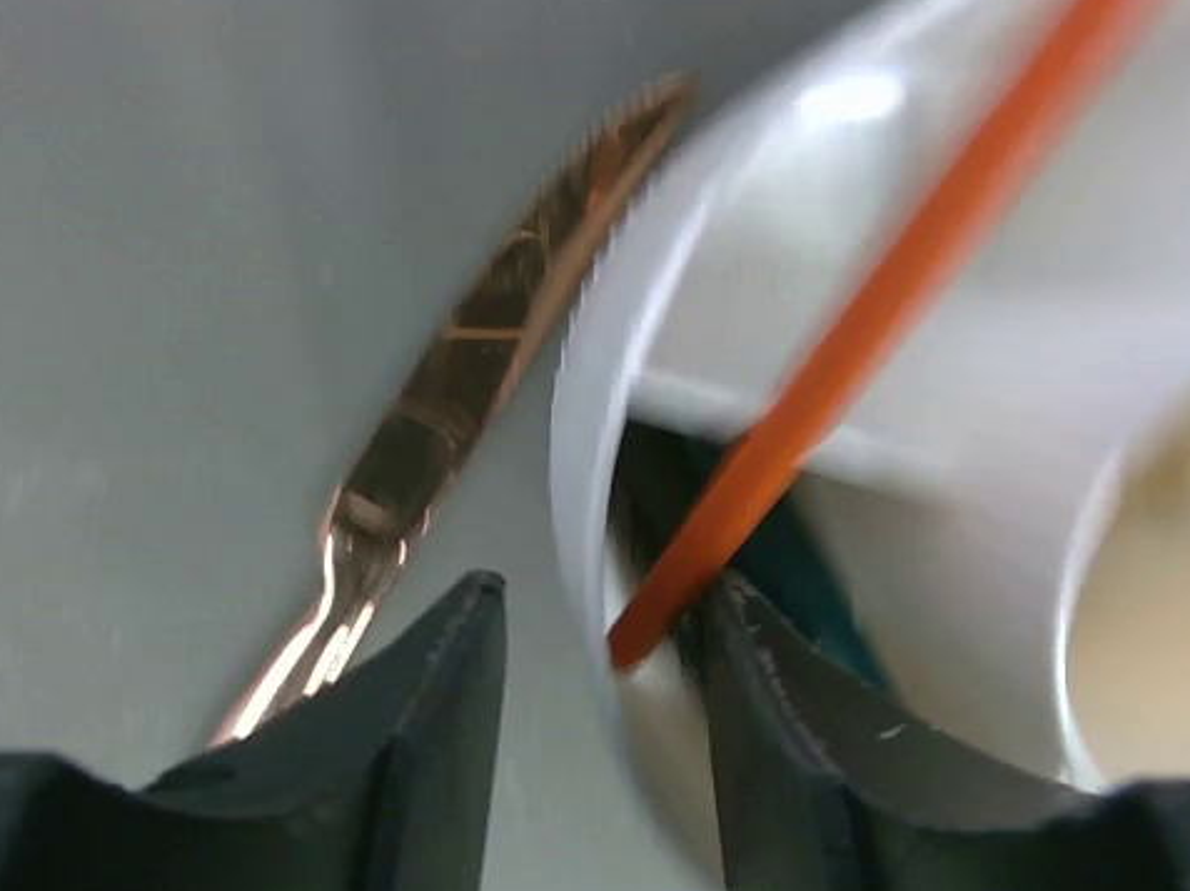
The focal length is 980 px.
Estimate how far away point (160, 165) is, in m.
0.185
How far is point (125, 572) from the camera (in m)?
0.201
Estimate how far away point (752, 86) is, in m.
0.195
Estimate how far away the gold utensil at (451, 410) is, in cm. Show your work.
Real size ≈ 1.9 cm
Endpoints: (404, 381), (483, 430)
Apparent size = √((483 - 404)² + (430 - 381)²) = 93 px
Depth = focal length · real size / apparent size = 980 · 1.9 / 93 = 20.0 cm
